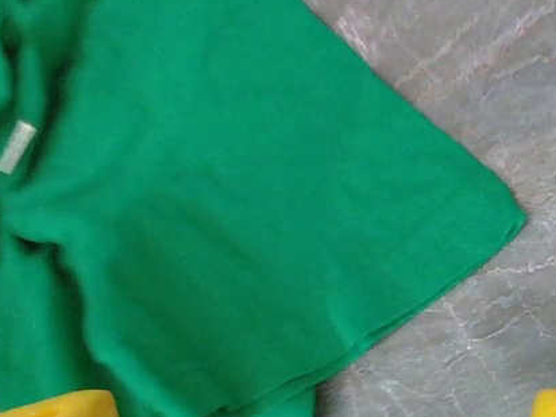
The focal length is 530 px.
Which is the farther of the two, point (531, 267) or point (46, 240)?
point (46, 240)

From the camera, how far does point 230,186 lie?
0.234m

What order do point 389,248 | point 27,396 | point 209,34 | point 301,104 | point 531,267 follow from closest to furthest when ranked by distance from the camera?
point 531,267 → point 389,248 → point 301,104 → point 209,34 → point 27,396

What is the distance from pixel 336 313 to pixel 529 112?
98mm

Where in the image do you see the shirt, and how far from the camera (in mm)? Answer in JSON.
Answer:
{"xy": [221, 220], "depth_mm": 235}

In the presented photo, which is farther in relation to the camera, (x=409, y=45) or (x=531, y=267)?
(x=409, y=45)

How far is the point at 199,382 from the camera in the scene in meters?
0.189

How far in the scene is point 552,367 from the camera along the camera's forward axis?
15.5cm

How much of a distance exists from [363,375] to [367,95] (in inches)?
4.17

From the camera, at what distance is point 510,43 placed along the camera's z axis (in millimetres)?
168

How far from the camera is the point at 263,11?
0.232 meters

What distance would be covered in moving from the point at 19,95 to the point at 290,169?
19.1cm

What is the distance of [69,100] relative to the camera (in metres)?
0.299

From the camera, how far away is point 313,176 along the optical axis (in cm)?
21.0

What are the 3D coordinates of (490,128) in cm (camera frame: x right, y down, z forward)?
(7.1, -2.7, 17.1)

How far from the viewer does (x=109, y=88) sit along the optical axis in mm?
283

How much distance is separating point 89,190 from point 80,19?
9.1 cm

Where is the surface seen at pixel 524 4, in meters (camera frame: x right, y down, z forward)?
(0.080, -0.067, 0.166)
